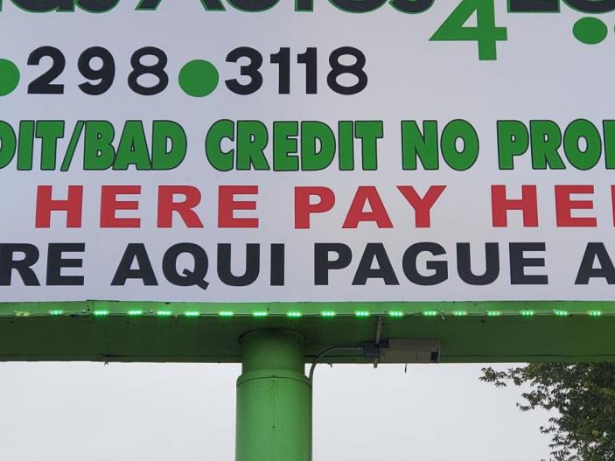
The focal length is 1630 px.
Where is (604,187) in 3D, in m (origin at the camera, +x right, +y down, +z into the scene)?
(1.92, -0.28, 10.56)

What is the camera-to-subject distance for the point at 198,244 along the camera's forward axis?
34.2 feet

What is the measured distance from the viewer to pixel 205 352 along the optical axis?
427 inches

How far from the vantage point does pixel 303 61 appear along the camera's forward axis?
10.9 meters

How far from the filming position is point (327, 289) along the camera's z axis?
10.3 metres

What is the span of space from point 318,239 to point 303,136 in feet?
2.40

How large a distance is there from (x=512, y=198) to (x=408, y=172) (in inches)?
27.3

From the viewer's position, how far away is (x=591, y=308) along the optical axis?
10217 mm

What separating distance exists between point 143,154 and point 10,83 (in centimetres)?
104

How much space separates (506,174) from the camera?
34.8ft

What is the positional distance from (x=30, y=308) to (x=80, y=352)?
2.30ft

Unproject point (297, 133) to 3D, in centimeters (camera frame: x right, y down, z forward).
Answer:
(-6, -64, 1071)

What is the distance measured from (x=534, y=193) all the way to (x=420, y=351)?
49.7 inches

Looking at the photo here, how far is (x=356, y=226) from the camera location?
34.3 ft

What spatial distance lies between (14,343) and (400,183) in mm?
2688

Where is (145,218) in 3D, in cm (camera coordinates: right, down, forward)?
(-104, -8, 1048)

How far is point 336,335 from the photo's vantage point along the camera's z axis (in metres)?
10.6

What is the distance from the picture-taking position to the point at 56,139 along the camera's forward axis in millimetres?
10678
